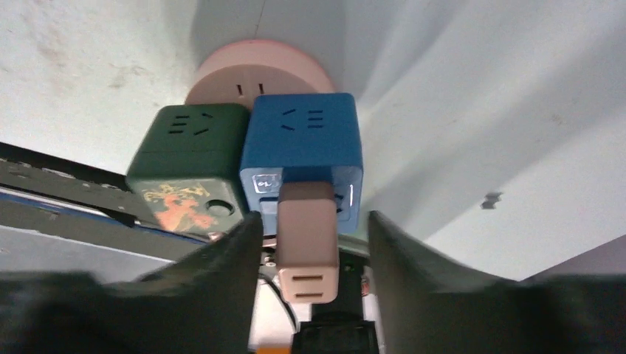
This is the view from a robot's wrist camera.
Need depth of the spot at pixel <380, 80> from the camera.
A: 8.3 in
B: 12.9 in
C: 20.2 in
D: 5.3 in
A
what depth is the spot at pixel <446, 296> at
A: 1.9 in
B: 2.9 in
A
Looking at this photo, would you say the spot at pixel <324, 245> is nearer to the camera than the spot at pixel <479, 338>?
A: No
B: Yes
A
I need to know if the spot at pixel <241, 256> is closer than 6.2 in to the camera.
A: Yes
B: No
A
How far apart are the spot at pixel <479, 338> and the spot at pixel <241, 256> in real space, point to point?
A: 2.8 in
B: 1.4 in
A
What's the straight distance from the spot at pixel <446, 296> over to the spot at pixel <324, 245>?
A: 1.7 in
B: 3.5 in
C: 7.5 in
B
Quick sanity check: the spot at pixel <221, 61> more than 10 in out from the camera?
A: No
B: Yes
A
